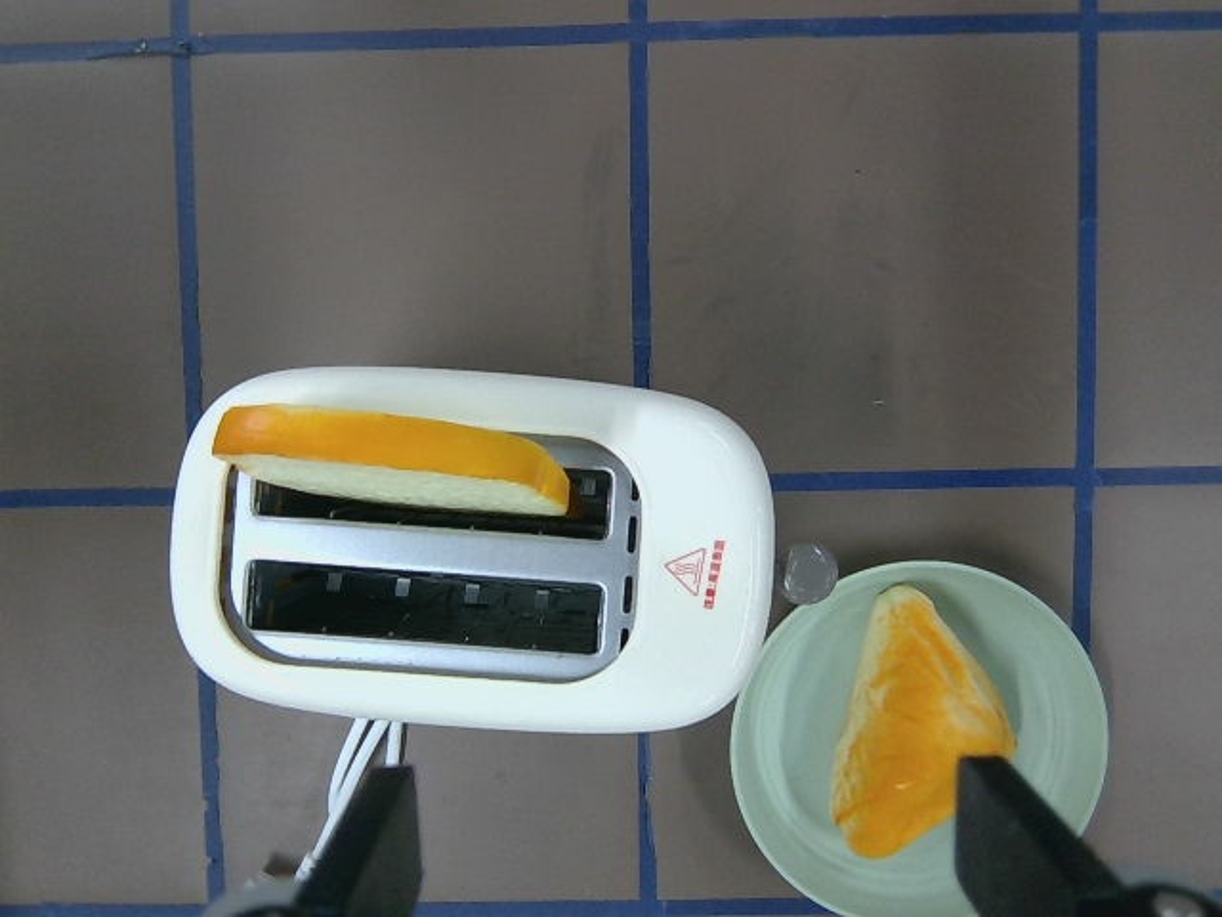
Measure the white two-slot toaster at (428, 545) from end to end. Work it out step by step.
Physical size ≈ 22.0 cm
Edges: (172, 528), (772, 570)
Size in the image = √((772 - 172)² + (570 - 528)²) = 601 px
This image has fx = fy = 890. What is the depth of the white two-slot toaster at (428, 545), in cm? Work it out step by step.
Distance from the camera = focal length · physical size / size in the image = 890 · 22.0 / 601 = 32.6 cm
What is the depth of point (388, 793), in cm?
13.3
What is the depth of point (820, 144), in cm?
47.2
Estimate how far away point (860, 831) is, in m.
0.46
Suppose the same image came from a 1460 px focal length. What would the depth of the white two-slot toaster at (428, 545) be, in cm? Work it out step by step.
Distance from the camera = focal length · physical size / size in the image = 1460 · 22.0 / 601 = 53.4 cm
